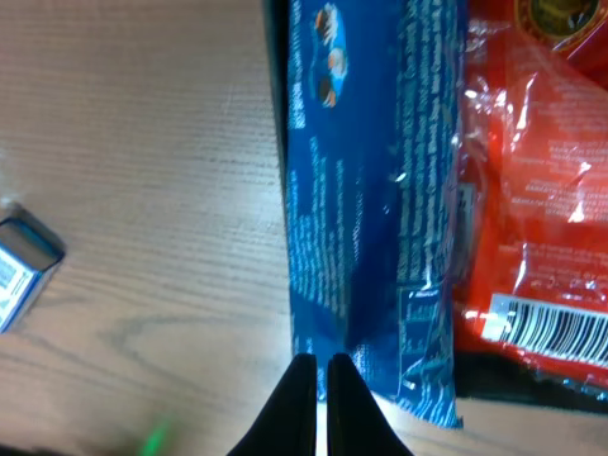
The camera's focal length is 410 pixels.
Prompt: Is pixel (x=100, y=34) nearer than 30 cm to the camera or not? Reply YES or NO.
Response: YES

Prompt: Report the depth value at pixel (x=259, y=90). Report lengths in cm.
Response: 18.3 cm

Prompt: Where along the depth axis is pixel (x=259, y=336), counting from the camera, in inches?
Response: 9.9 in

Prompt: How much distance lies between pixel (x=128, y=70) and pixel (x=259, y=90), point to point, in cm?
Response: 6.4 cm

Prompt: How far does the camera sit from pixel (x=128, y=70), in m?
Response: 0.194 m

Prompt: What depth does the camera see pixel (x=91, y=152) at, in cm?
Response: 22.1 cm

